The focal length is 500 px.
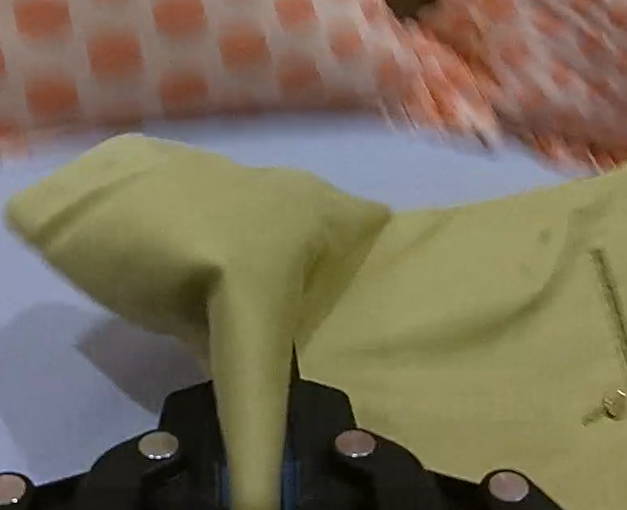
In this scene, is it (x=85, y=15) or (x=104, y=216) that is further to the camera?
(x=85, y=15)

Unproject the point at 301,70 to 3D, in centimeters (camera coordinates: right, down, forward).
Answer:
(-0.6, -11.0, 28.5)

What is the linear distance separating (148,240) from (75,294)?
0.359 ft

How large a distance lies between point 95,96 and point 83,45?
2.9 cm

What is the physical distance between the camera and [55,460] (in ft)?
0.51

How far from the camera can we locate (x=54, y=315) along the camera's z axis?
0.618 feet

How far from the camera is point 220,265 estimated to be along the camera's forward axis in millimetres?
109

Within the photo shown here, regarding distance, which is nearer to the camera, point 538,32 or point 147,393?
point 147,393

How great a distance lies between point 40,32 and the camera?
0.20 meters

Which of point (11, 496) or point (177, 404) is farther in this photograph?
point (177, 404)

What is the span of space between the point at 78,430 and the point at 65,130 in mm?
156

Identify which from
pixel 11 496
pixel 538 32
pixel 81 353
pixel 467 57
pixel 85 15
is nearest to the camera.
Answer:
pixel 11 496

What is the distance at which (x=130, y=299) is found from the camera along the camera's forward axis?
0.12 metres

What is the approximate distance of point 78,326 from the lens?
0.19 meters

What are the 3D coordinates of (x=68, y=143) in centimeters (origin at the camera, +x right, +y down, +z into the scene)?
(-13.1, -5.9, 24.0)

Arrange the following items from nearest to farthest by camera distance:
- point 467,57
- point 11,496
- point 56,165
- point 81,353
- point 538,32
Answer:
1. point 11,496
2. point 81,353
3. point 56,165
4. point 538,32
5. point 467,57

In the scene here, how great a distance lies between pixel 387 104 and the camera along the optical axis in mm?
342

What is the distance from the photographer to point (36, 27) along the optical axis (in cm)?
19.7

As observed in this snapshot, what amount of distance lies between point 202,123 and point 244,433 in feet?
0.74

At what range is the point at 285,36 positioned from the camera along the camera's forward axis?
269mm

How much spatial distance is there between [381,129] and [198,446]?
297 mm

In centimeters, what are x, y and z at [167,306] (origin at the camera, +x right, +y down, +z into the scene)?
(-3.5, 1.3, 11.7)

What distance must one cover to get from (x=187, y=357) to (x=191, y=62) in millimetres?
155
